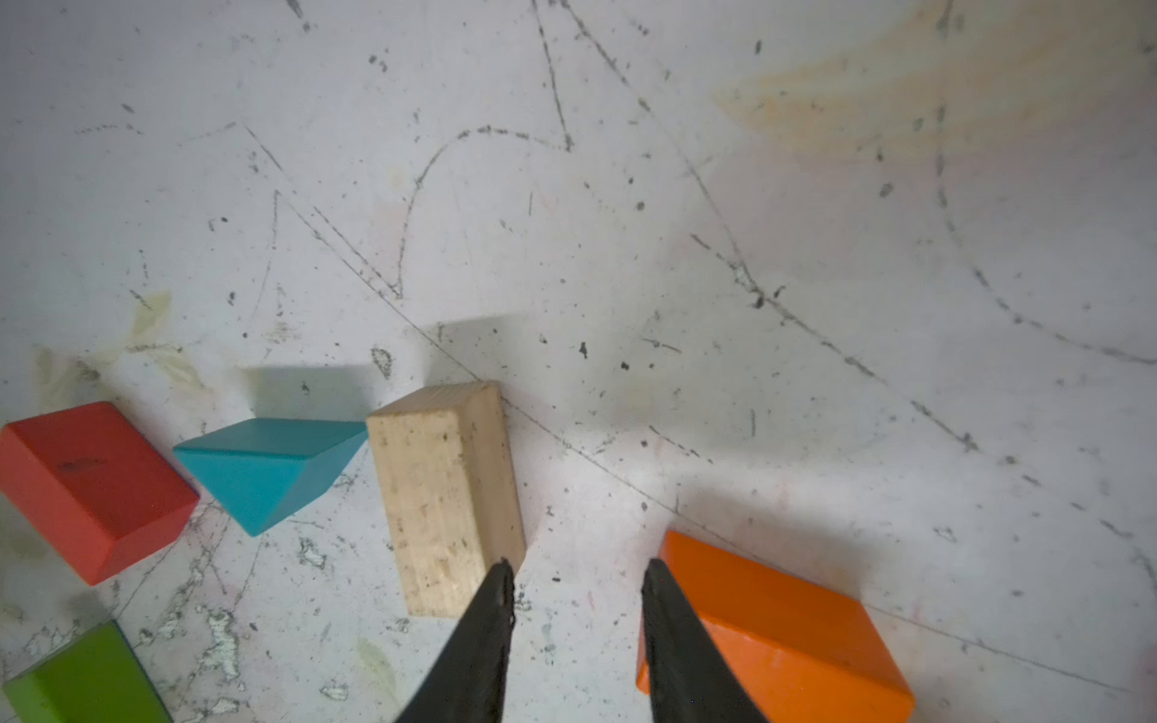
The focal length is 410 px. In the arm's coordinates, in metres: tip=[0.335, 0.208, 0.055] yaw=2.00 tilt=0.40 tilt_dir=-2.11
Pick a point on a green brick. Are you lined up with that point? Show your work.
Green brick: at (94, 699)
Going straight down, the gripper lands at: (603, 502)
Offset right in the image ~ -0.238 m
Offset up in the image ~ -0.116 m
Image right, in the arm's axes = (cos(yaw), sin(yaw)) = (cos(2.00), sin(2.00)) = (-0.416, 0.909)
Image up, in the arm's axes = (-sin(yaw), cos(yaw)) = (-0.909, -0.416)
Move = offset right * image right + offset up * image up = -0.238 * (-0.416, 0.909) + (-0.116) * (-0.909, -0.416) = (0.204, -0.168) m
Target = tip + move = (0.335, 0.208) + (0.204, -0.168) = (0.539, 0.040) m
Length of the move = sqrt(0.204**2 + (-0.168)**2) = 0.264 m
Lined up (within 0.02 m)? 0.264 >= 0.02, so no
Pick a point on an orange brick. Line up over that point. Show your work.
Orange brick: at (797, 638)
Going straight down, the gripper lands at: (603, 502)
Offset right in the image ~ 0.054 m
Offset up in the image ~ -0.016 m
Image right, in the arm's axes = (cos(yaw), sin(yaw)) = (cos(2.00), sin(2.00)) = (-0.416, 0.909)
Image up, in the arm's axes = (-sin(yaw), cos(yaw)) = (-0.909, -0.416)
Move = offset right * image right + offset up * image up = 0.054 * (-0.416, 0.909) + (-0.016) * (-0.909, -0.416) = (-0.008, 0.056) m
Target = tip + move = (0.335, 0.208) + (-0.008, 0.056) = (0.327, 0.264) m
Length of the move = sqrt((-0.008)**2 + 0.056**2) = 0.057 m
Lined up already (within 0.02 m)? 0.057 >= 0.02, so no
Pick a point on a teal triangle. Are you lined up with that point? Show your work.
Teal triangle: at (267, 465)
Going straight down, the gripper lands at: (603, 502)
Offset right in the image ~ -0.099 m
Offset up in the image ~ 0.014 m
Image right, in the arm's axes = (cos(yaw), sin(yaw)) = (cos(2.00), sin(2.00)) = (-0.416, 0.909)
Image up, in the arm's axes = (-sin(yaw), cos(yaw)) = (-0.909, -0.416)
Move = offset right * image right + offset up * image up = -0.099 * (-0.416, 0.909) + 0.014 * (-0.909, -0.416) = (0.028, -0.096) m
Target = tip + move = (0.335, 0.208) + (0.028, -0.096) = (0.363, 0.112) m
Length of the move = sqrt(0.028**2 + (-0.096)**2) = 0.100 m
Lined up (within 0.02 m)? 0.100 >= 0.02, so no
